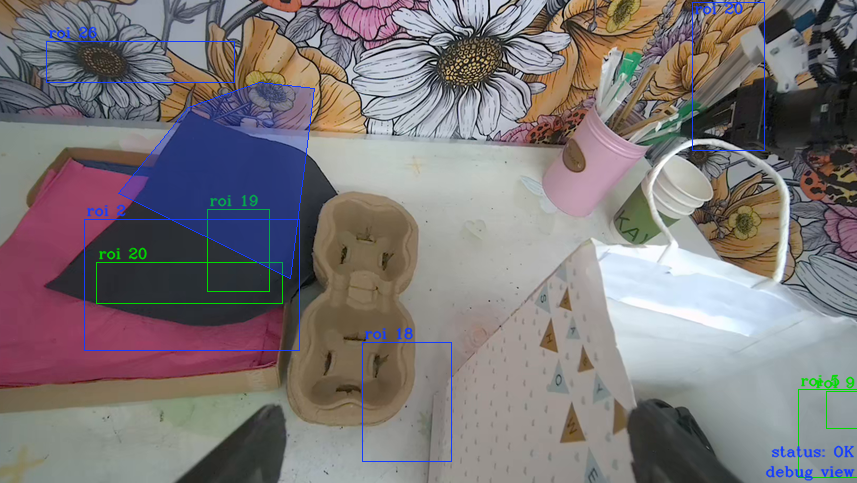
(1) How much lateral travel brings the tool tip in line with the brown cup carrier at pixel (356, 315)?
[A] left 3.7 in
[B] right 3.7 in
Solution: A
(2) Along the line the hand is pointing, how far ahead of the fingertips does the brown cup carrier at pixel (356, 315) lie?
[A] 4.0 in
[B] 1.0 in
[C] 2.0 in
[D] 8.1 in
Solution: D
